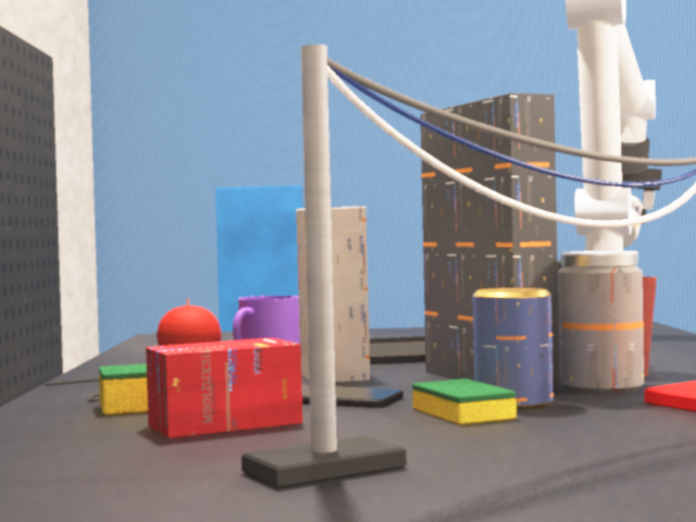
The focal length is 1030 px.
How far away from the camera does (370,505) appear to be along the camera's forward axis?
0.645 metres

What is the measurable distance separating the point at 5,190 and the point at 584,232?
850 millimetres

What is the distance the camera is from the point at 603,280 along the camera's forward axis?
1041 millimetres

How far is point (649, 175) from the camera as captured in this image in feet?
6.258

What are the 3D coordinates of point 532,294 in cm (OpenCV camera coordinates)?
(17.2, 3.1, 96.6)

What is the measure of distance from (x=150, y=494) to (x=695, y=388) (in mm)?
546

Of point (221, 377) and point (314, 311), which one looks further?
point (221, 377)

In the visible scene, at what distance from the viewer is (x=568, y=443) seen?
81.7 cm

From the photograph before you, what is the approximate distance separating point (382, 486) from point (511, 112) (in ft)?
1.603

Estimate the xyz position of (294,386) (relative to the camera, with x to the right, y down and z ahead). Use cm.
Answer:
(-4.8, 11.2, 91.5)

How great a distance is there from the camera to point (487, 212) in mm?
1091

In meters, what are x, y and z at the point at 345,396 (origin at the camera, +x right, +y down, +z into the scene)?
(-0.003, 0.134, 1.014)

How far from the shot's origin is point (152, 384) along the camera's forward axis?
35.48 inches

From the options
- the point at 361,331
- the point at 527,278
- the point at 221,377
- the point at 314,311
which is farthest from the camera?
the point at 361,331

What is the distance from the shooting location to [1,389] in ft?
4.770

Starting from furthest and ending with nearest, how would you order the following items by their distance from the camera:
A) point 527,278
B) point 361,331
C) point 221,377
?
1. point 361,331
2. point 527,278
3. point 221,377

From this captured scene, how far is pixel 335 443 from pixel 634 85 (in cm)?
118.9

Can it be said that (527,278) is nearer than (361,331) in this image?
Yes

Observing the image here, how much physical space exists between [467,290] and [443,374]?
0.114 meters

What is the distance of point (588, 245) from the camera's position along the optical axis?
1509 mm

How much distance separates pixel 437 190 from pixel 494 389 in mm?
324

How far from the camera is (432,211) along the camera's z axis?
1199 mm
